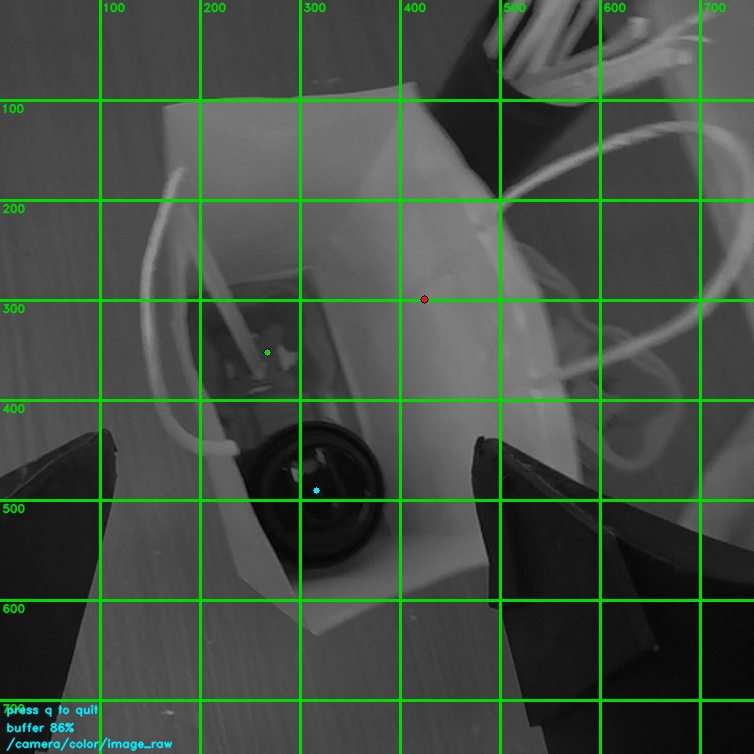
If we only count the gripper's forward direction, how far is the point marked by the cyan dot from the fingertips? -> Close to 100mm.
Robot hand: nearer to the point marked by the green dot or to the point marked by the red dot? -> It would be the point marked by the red dot.
